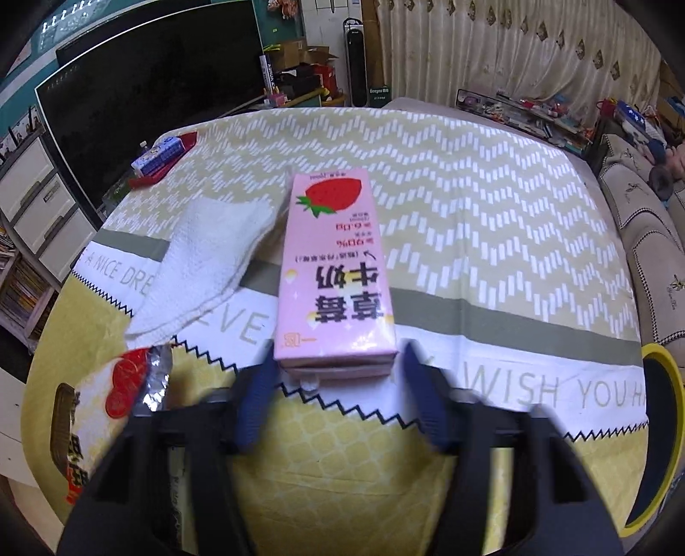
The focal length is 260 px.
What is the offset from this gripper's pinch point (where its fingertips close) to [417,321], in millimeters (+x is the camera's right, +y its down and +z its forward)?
(41, -14, 9)

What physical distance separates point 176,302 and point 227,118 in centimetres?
29.1

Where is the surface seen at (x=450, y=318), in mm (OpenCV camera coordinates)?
(62, 21, 137)

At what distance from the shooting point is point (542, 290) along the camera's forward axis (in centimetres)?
14.0

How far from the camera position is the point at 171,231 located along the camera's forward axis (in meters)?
0.205

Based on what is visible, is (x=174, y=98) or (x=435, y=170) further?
(x=174, y=98)

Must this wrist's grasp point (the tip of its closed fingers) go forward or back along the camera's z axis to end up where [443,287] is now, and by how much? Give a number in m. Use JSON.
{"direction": "forward", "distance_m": 0.019}

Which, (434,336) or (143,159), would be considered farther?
(143,159)

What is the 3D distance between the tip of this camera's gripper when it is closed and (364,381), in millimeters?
19

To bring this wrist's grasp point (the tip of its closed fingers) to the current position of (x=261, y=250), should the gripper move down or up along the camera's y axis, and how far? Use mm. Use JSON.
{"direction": "up", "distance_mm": 57}

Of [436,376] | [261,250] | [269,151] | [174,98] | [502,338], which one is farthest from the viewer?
[174,98]

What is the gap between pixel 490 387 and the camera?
11.2 cm

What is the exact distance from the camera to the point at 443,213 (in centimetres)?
18.4

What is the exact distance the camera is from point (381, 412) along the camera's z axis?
0.113 metres

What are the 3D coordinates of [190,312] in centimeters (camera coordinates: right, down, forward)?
(-9.7, 2.1, 15.1)

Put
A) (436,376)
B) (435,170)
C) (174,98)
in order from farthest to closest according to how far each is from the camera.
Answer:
(174,98), (435,170), (436,376)

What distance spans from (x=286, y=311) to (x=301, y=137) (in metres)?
0.244

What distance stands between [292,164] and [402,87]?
263.4 centimetres

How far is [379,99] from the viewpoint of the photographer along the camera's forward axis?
2.023 metres

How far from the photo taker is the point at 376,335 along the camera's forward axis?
9.7 centimetres

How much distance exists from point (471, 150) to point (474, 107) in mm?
2234

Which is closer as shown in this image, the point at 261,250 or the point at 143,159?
the point at 261,250

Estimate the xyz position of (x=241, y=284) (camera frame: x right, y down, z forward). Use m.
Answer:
(-0.063, 0.003, 0.163)

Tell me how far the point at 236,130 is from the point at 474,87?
2.570 meters

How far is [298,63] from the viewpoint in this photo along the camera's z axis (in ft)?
4.744

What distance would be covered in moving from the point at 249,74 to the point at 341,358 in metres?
1.970

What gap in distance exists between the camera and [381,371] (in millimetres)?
112
